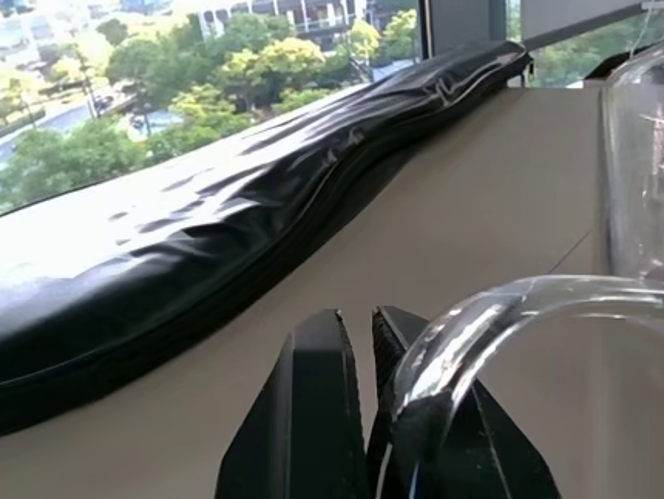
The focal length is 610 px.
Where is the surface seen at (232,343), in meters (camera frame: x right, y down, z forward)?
(-0.048, 0.046, 0.296)

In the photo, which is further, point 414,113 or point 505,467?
point 414,113

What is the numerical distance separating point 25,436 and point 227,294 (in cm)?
11.7

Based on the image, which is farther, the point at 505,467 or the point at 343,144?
the point at 343,144

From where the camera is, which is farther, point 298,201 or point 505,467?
point 298,201

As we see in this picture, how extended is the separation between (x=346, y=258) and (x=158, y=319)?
12.8 cm

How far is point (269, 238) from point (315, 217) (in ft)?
0.15

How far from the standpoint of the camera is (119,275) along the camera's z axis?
305 millimetres

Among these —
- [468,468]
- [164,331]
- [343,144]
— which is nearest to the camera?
[468,468]

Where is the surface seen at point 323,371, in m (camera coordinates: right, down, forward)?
(-0.001, 0.014, 0.071)

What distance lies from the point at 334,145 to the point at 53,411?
26.0 centimetres

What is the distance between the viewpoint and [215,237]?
1.112ft

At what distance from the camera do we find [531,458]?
6.6 cm

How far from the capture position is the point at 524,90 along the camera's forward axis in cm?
69.6

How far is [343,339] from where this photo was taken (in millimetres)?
78

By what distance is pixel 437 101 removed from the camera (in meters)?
0.56

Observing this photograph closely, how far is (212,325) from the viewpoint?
30.7 cm

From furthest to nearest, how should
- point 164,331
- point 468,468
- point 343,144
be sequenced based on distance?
point 343,144 > point 164,331 > point 468,468

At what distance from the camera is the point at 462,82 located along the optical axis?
60.4 cm

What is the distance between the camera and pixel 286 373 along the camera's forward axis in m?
0.07

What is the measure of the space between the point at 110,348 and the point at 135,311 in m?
0.02

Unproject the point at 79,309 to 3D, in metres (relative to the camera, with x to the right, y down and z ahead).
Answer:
(-0.117, 0.028, 0.278)

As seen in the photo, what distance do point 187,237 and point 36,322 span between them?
96 mm
